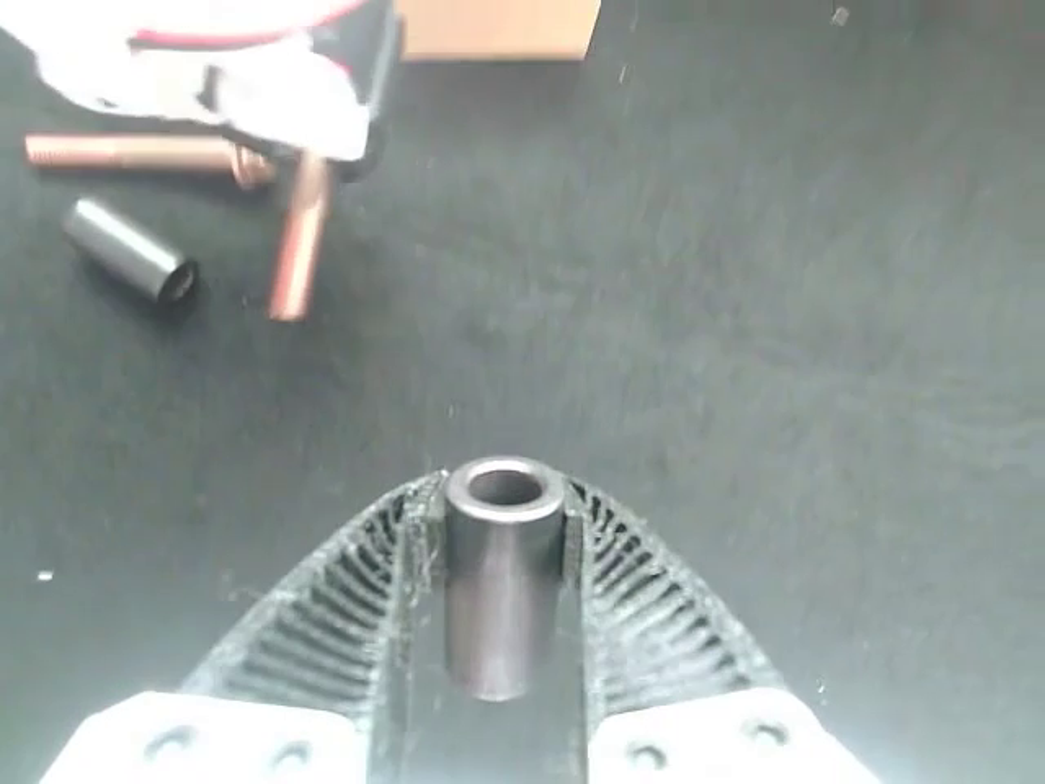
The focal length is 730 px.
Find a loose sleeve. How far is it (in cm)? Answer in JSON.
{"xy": [133, 249], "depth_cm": 21.7}
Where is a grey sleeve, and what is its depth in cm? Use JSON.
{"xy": [498, 590], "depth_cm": 12.1}
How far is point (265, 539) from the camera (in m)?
0.224
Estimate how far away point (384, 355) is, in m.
0.236
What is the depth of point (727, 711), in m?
0.079
